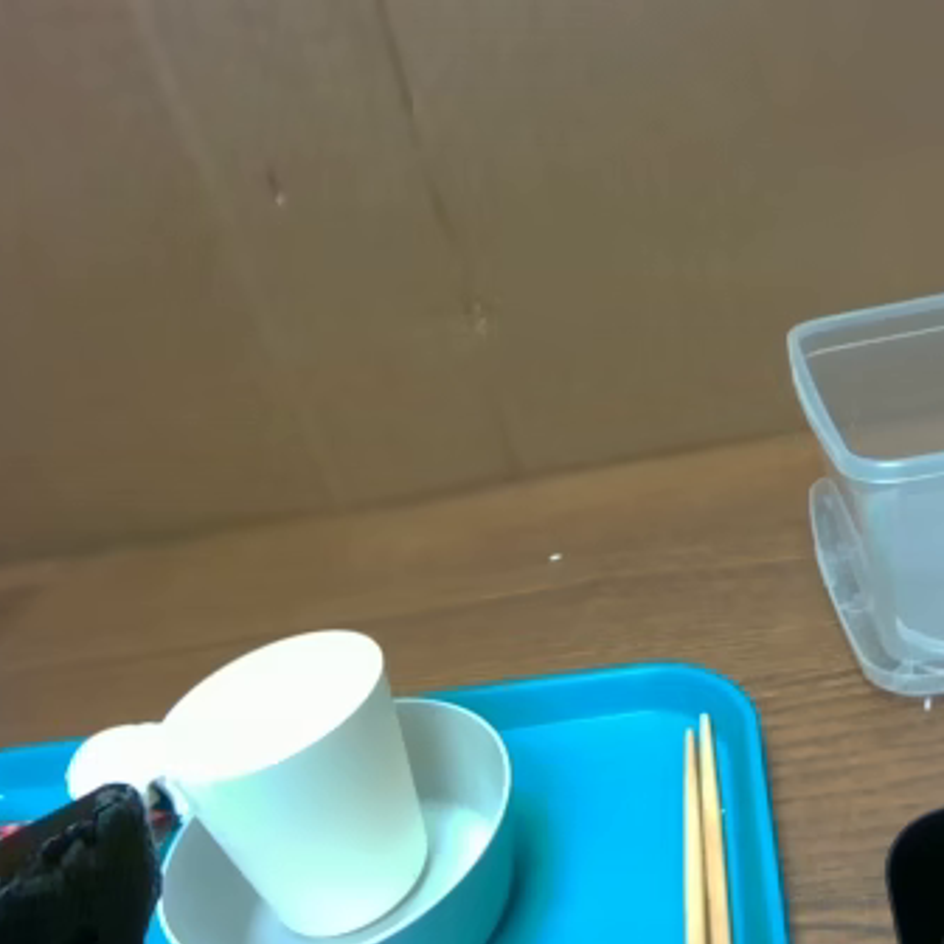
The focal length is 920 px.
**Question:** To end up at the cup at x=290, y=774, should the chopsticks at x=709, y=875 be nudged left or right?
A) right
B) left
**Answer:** B) left

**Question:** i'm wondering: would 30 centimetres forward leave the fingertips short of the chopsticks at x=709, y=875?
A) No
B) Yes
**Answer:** A) No

